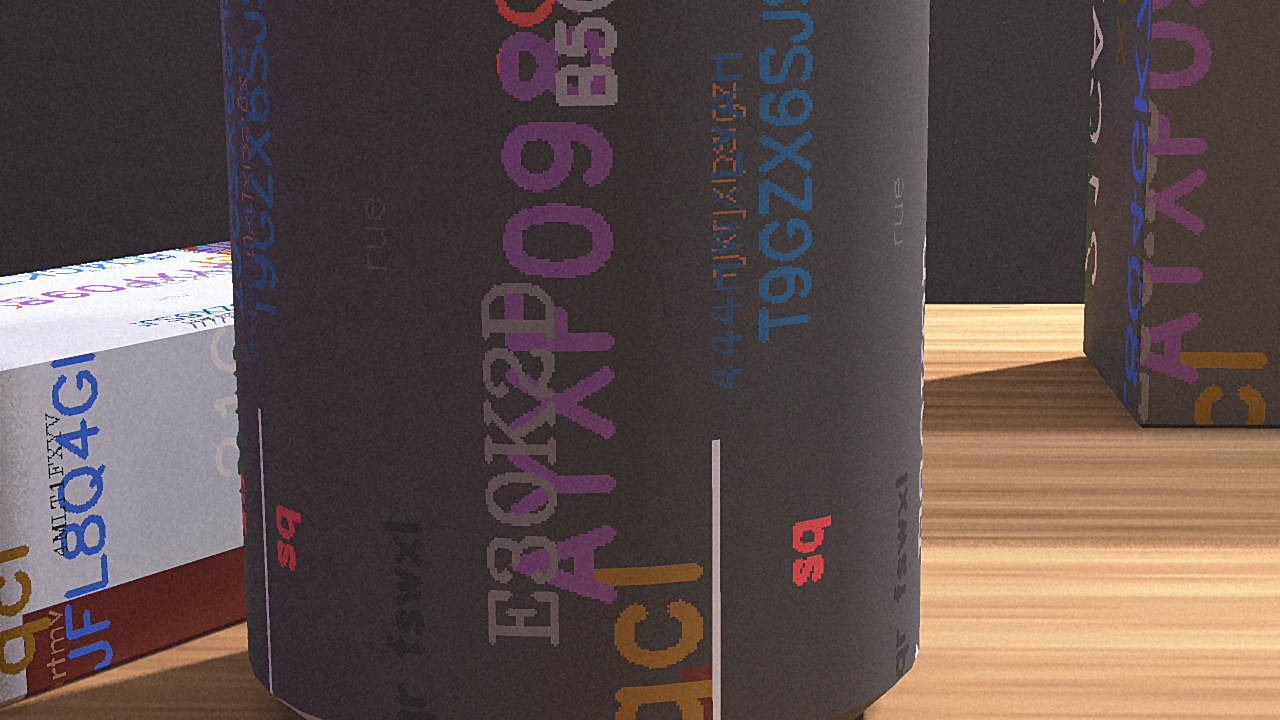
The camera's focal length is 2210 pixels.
(1) ok so pixel (380, 667) and pixel (936, 91), which one is further away from the camera in this shot
Use a full sentence.
Solution: Comparing how far pixel (380, 667) and pixel (936, 91) are from the camera, the farther is pixel (936, 91).
(2) Is pixel (1192, 689) located more distant from the camera compared to pixel (1136, 577)?
Solution: No
(3) which is nearer, pixel (916, 222) or pixel (997, 579)
Use a full sentence.
Solution: When pixel (916, 222) and pixel (997, 579) are compared by distance to the camera, the closer is pixel (916, 222).
(4) Checking: how far is pixel (1219, 664) from my camera right now? Use a full sentence.
Solution: The distance between the camera and pixel (1219, 664) comes out to 247 mm.
